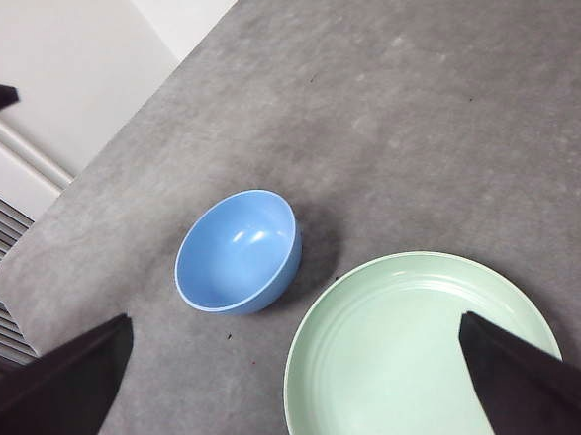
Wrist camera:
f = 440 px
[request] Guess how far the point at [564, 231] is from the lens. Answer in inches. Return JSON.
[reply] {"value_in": 13.7}
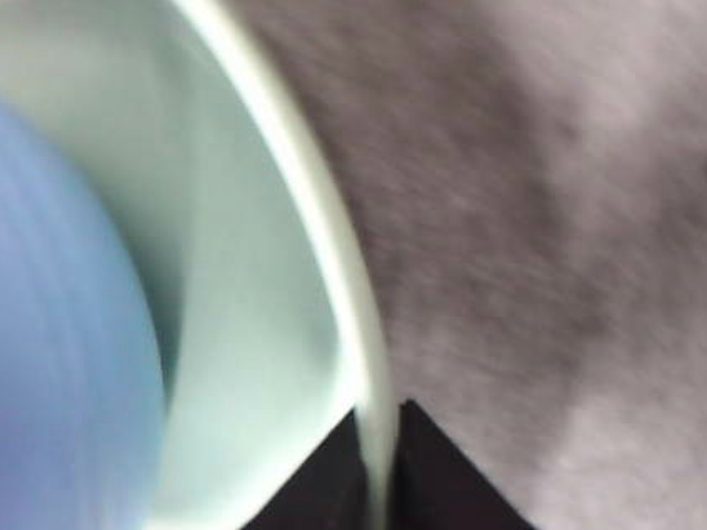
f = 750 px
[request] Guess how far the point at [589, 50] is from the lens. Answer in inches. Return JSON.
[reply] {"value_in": 4.6}
